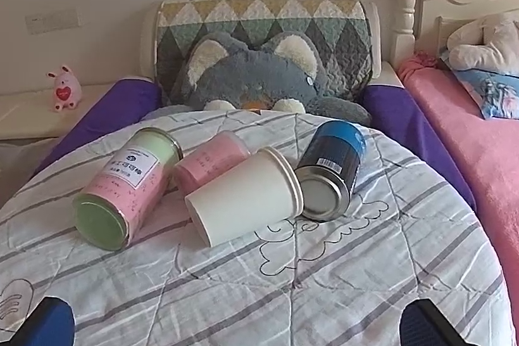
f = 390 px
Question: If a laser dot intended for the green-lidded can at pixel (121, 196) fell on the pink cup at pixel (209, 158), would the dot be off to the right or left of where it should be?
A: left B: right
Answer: B

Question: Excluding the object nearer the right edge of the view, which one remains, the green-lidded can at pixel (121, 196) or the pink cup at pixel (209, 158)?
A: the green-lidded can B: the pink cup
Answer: A

